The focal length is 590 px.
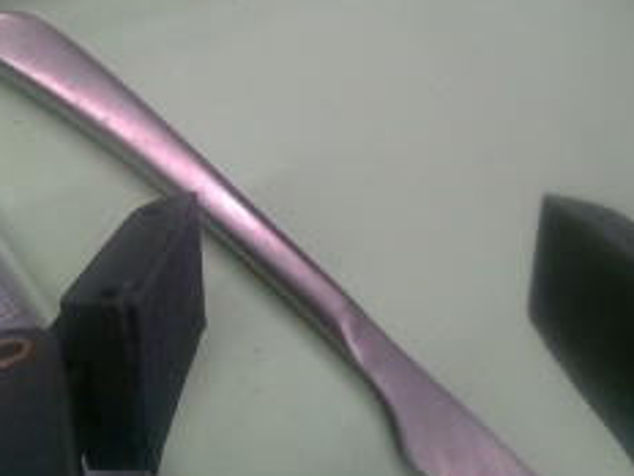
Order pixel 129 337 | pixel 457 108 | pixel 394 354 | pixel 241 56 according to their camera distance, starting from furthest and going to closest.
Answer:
1. pixel 457 108
2. pixel 241 56
3. pixel 394 354
4. pixel 129 337

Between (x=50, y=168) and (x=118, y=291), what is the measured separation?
7.3 cm

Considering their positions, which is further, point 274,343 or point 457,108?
point 457,108

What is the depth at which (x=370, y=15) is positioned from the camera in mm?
203

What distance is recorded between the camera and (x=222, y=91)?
0.16m

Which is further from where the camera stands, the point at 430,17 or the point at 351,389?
the point at 430,17

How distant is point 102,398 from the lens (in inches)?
2.78

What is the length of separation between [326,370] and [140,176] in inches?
2.46

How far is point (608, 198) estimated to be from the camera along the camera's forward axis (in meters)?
0.22

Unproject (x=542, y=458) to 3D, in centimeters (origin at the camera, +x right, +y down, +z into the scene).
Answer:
(5.9, 5.8, 15.7)

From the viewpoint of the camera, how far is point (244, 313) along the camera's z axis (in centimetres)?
13.4

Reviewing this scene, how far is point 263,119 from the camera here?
16.2 centimetres

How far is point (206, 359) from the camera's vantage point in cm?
12.6

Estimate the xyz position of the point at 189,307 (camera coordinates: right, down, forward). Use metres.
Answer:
(-0.020, 0.011, 0.093)

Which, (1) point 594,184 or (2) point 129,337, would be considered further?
(1) point 594,184

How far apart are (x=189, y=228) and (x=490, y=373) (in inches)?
4.05

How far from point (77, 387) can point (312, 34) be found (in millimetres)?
145

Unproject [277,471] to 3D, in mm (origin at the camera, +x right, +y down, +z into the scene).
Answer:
(-8, 48, 122)

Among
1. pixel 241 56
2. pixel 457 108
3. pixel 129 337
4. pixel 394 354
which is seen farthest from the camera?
pixel 457 108

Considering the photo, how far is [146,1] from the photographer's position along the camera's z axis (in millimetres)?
162

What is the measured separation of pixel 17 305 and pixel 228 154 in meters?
0.06

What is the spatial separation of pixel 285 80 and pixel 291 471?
106mm

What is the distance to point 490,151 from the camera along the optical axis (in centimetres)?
20.1
